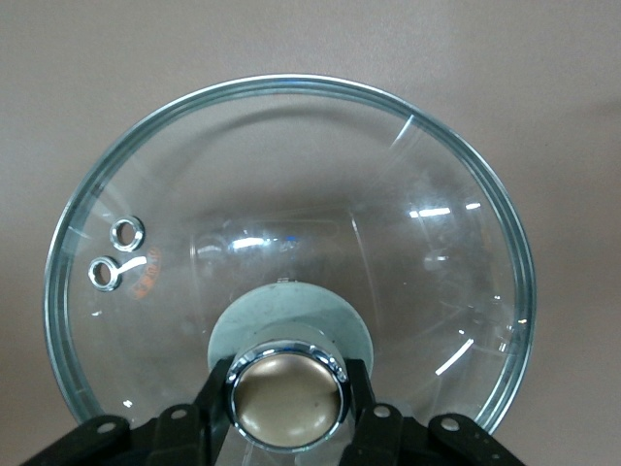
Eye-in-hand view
Point <314, 281> is how far from the camera?
Options: 9.2 centimeters | 24.3 centimeters | 5.6 centimeters | 14.9 centimeters
24.3 centimeters

Depth of point <352, 433> from the viewer?
Options: 27.7 centimeters | 9.4 centimeters | 13.4 centimeters | 19.3 centimeters
13.4 centimeters

I want to know how far point <214, 57> is from the camera.
Options: 21.0 centimeters | 41.3 centimeters
21.0 centimeters

In this picture, how far from the camera is point <528, 452>?
Options: 13.5 centimeters | 51.9 centimeters | 26.5 centimeters | 101.7 centimeters
26.5 centimeters

How far back from the lens is point <439, 259>?
Options: 23.7 centimeters | 11.2 centimeters
23.7 centimeters

Which one is closer up, point <476, 447> or point <95, 55>?
Options: point <95, 55> | point <476, 447>
point <476, 447>

